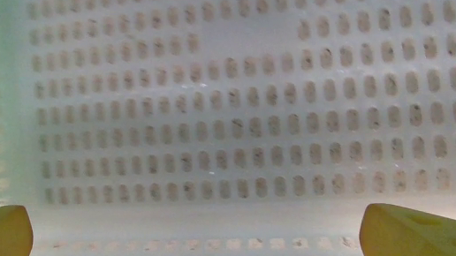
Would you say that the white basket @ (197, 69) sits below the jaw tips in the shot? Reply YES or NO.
NO
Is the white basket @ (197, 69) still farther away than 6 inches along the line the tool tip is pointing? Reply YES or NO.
NO
